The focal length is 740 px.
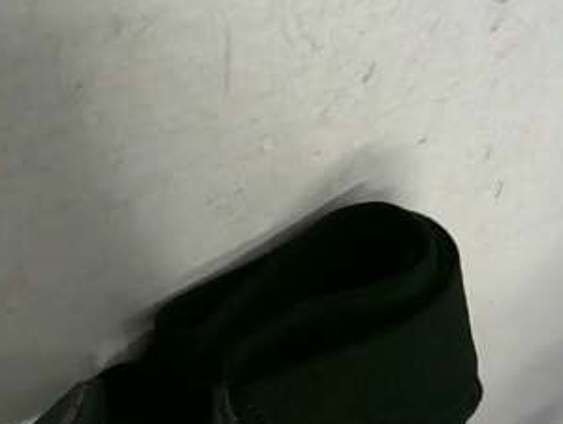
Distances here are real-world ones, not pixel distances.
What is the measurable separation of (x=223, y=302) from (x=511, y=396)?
0.18 meters

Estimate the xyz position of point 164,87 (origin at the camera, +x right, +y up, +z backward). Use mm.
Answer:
(-20, 21, -126)

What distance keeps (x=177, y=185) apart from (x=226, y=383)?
0.04 m

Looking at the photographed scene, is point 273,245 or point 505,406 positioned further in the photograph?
point 505,406

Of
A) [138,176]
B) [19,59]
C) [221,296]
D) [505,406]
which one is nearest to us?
[19,59]

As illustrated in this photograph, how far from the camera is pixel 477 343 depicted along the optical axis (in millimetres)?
251

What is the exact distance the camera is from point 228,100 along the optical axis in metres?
0.14

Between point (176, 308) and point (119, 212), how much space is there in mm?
28

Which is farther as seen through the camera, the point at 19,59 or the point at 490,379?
the point at 490,379

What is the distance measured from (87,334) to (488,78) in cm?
10.8

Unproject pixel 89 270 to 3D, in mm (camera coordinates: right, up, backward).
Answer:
(-35, -11, -133)

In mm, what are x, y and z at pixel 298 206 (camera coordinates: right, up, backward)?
(3, 1, -161)

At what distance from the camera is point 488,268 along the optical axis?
0.23 m

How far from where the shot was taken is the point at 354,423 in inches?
6.38

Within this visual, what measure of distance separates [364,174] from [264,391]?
0.05 m

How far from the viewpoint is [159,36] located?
0.12 meters

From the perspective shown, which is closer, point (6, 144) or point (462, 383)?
point (6, 144)

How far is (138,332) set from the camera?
14.9 cm

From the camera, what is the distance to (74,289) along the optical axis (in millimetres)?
132

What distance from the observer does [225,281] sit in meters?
0.16

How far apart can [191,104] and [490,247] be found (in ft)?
0.40

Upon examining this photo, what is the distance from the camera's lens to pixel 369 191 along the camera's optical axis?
0.17m

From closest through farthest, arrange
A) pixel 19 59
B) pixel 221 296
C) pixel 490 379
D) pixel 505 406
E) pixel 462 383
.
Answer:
pixel 19 59
pixel 221 296
pixel 462 383
pixel 490 379
pixel 505 406
